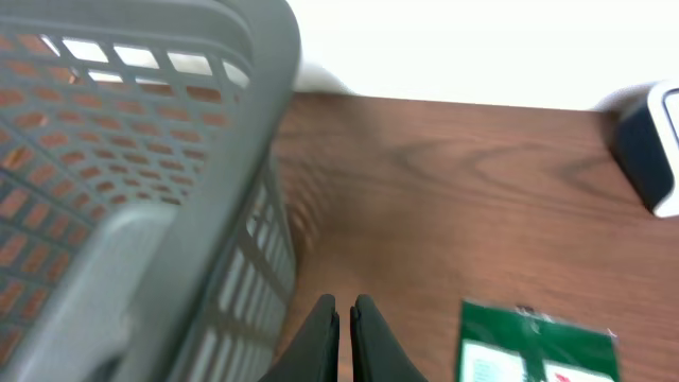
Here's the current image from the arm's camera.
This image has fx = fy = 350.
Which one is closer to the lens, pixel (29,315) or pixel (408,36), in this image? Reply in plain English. I'd say pixel (29,315).
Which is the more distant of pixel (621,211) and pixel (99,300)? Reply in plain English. Pixel (621,211) is further away.
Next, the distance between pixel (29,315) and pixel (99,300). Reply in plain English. Straight line: 50 mm.
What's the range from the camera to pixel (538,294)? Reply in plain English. About 344 mm from the camera.
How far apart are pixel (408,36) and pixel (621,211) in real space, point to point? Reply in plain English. Close to 311 mm.
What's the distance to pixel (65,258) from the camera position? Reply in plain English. I'd estimate 326 mm.
